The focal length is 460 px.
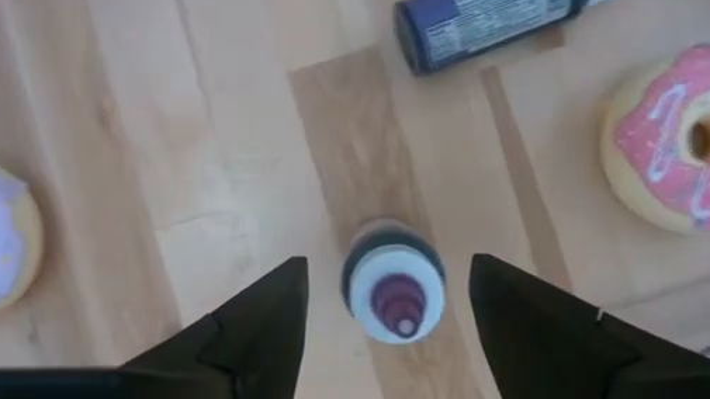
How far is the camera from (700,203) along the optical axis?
0.19m

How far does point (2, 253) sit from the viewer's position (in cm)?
20.5

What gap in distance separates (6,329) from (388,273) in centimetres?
22.3

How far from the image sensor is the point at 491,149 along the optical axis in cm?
22.3

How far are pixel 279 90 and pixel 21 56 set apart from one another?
5.27 inches

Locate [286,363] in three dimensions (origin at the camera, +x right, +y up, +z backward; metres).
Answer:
(-0.013, -0.030, -0.083)

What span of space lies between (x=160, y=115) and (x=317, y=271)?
111 millimetres

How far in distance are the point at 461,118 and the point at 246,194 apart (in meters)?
0.11

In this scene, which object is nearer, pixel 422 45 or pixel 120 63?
pixel 422 45

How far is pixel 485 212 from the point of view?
0.737ft

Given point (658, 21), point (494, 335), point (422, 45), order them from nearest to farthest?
1. point (494, 335)
2. point (422, 45)
3. point (658, 21)

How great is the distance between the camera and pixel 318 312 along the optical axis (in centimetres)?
22.9

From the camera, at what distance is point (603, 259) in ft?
0.73

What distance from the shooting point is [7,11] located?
0.23 metres

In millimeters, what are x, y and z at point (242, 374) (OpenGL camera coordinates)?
(-15, -23, -60)

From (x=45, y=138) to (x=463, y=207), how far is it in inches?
8.45

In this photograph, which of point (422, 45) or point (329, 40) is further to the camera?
point (329, 40)

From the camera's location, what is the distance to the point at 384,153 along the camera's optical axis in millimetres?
225

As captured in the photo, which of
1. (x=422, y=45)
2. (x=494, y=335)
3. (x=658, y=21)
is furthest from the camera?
(x=658, y=21)

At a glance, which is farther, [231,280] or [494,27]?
[231,280]

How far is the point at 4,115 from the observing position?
0.23 metres

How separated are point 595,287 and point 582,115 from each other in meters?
0.09

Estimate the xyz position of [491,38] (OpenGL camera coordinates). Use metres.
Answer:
(0.058, 0.069, -0.194)
